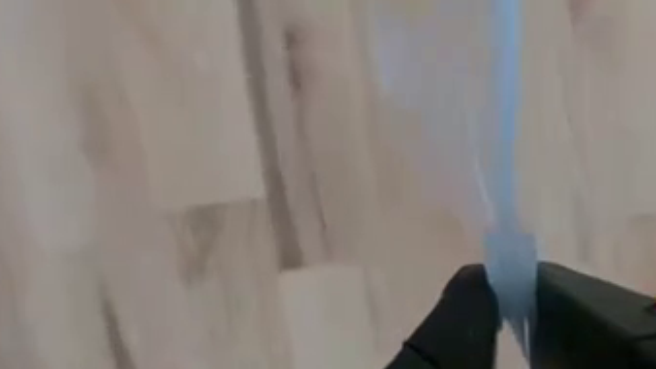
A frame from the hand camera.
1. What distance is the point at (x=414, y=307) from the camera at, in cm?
25.8 centimeters
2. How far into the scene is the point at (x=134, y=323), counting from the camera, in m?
0.267 meters
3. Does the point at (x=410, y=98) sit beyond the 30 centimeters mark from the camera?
No
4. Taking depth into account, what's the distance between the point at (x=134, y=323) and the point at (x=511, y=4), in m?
0.197 meters
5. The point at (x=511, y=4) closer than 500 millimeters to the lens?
Yes
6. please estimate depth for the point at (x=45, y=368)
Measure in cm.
27.2 centimeters
